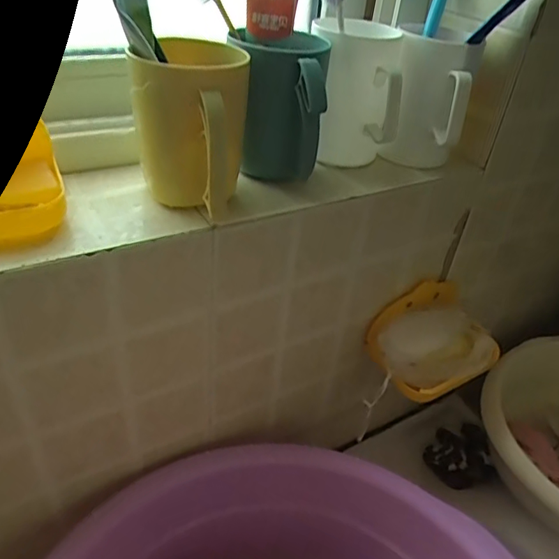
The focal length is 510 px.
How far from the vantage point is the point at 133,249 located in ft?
1.141

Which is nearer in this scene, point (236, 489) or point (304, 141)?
point (304, 141)

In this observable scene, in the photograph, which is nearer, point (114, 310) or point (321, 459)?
point (114, 310)

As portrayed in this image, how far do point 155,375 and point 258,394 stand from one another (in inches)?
5.32

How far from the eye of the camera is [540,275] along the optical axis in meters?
0.745

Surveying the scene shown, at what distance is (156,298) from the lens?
1.240ft

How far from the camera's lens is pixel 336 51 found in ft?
1.414

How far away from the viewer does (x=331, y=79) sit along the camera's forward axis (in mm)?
456

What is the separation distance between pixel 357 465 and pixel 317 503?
0.060 m

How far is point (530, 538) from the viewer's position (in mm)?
628

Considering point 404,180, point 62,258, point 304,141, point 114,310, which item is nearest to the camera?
point 62,258

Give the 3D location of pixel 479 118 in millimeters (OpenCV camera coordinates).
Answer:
(196, -158, 498)

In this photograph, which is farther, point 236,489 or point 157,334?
point 236,489

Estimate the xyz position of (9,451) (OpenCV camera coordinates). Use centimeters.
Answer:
(-20.7, 13.2, 39.0)

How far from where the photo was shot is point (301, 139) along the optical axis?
404 millimetres

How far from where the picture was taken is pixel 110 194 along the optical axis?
15.68 inches

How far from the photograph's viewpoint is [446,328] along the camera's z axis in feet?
1.772

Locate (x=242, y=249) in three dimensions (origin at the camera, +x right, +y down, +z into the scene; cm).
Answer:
(-2.9, -2.4, 39.7)

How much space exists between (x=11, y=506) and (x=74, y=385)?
12.9cm

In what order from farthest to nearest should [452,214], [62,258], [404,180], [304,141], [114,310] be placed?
[452,214] > [404,180] > [304,141] > [114,310] > [62,258]

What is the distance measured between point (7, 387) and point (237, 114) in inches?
9.98

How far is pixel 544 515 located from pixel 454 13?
596 millimetres

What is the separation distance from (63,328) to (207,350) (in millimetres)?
131
